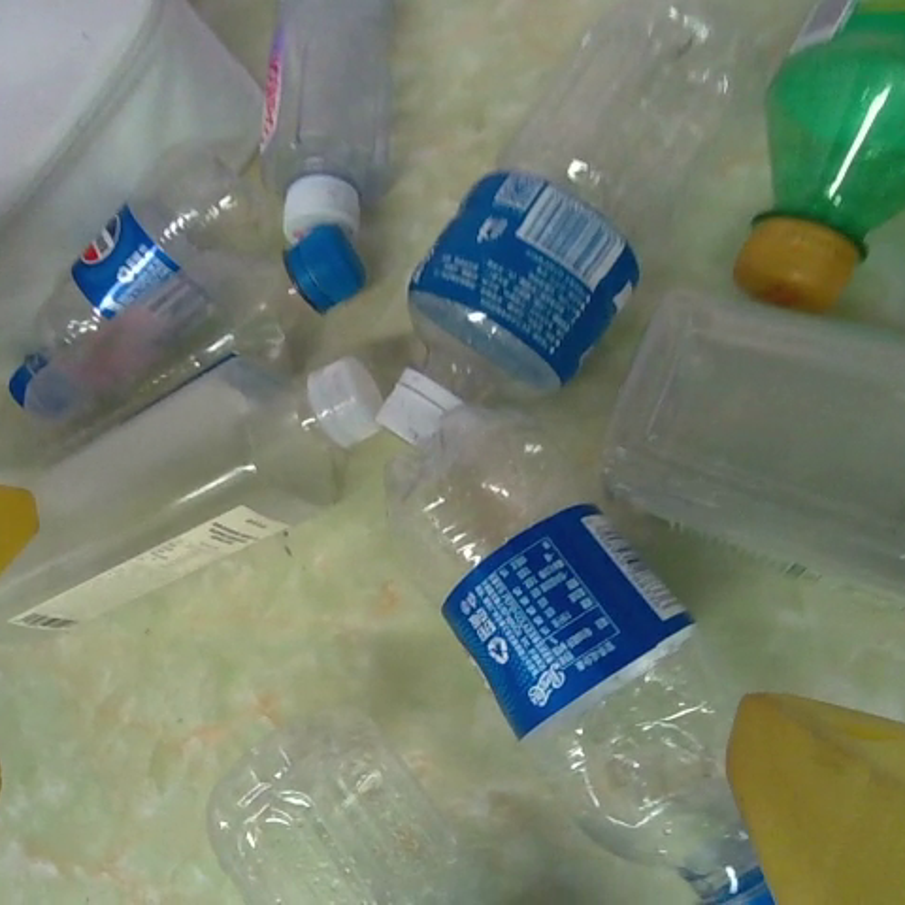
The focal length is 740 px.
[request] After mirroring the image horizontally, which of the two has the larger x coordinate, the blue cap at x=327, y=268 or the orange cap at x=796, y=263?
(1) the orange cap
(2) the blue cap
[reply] 2
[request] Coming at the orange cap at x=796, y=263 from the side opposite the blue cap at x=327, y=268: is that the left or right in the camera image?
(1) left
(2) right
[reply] 2
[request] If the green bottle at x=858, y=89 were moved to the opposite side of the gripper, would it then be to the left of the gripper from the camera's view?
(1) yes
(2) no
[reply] 1
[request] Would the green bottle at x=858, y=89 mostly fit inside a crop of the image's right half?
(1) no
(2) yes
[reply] 2
